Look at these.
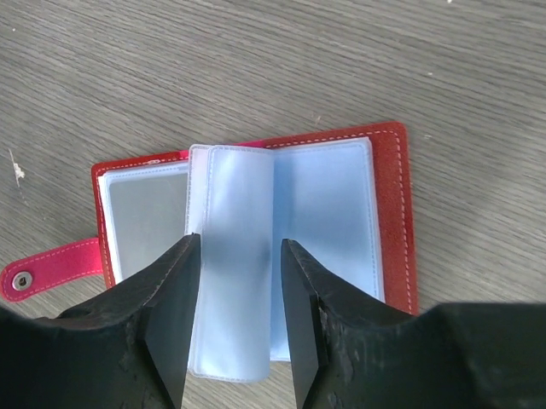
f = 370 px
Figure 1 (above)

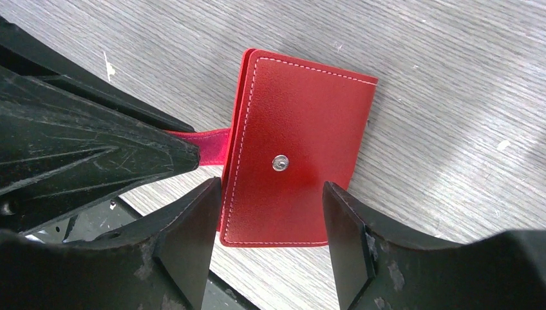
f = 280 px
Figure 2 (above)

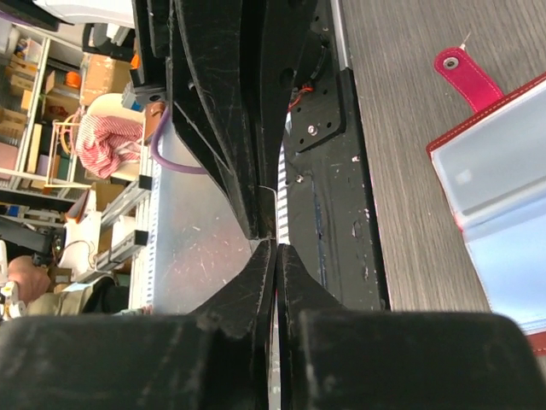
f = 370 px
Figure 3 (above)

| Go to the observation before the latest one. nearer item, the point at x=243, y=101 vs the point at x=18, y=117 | The point at x=18, y=117. |
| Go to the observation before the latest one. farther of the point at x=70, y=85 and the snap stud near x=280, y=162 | The snap stud near x=280, y=162. |
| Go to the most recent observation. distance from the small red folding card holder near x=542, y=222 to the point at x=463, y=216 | 46 mm. |
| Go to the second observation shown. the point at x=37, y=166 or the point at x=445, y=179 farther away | The point at x=445, y=179. |
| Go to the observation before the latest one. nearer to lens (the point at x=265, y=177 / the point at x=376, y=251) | The point at x=376, y=251. |
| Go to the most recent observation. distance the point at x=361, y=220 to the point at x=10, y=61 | 4263 mm. |
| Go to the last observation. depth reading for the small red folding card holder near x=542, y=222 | 213 mm. |
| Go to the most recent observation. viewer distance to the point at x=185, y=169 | 348 mm. |
